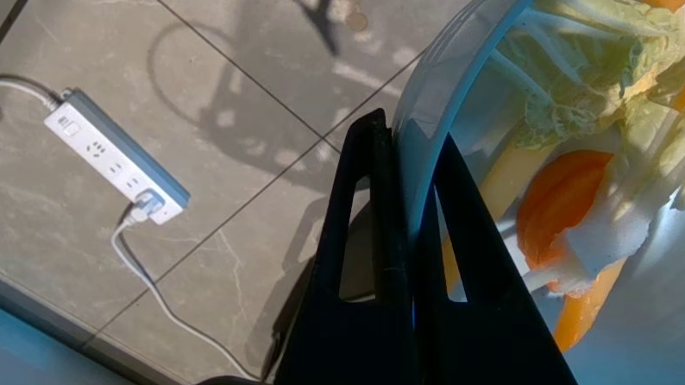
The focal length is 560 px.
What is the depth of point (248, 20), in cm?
65.6
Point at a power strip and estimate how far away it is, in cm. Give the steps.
Pixel: (77, 122)
Edge pixels: (60, 105), (176, 214)
Size in pixels = sqrt((176 - 60)^2 + (214 - 105)^2) = 159 px
Actual size ≈ 20.7 cm
Depth = focal length * actual size / size in pixels = 560 * 20.7 / 159 = 72.9 cm
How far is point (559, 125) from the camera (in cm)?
11.9
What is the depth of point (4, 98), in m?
0.744
